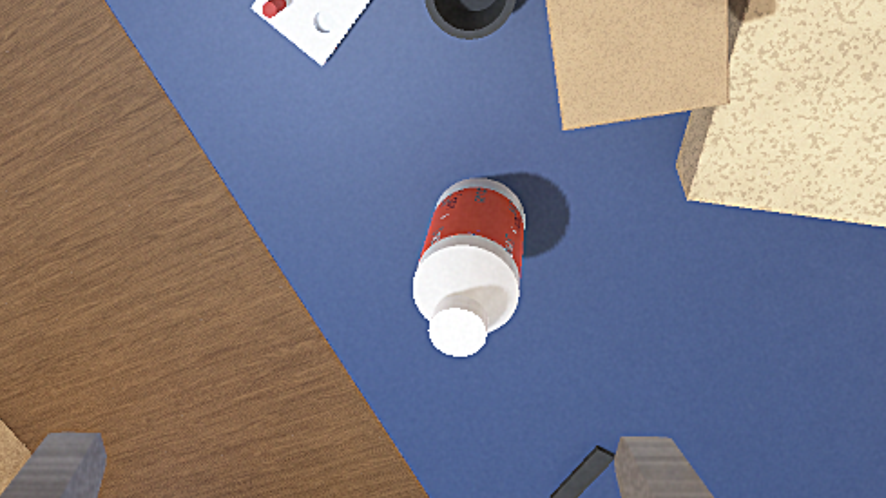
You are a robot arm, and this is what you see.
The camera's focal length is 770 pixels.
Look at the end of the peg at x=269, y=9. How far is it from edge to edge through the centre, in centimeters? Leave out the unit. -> 0.9
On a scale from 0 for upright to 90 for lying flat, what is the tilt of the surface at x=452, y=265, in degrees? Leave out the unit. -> 33
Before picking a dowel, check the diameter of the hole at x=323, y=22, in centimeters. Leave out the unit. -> 1.3
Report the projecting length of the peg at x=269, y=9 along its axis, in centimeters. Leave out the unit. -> 1.9
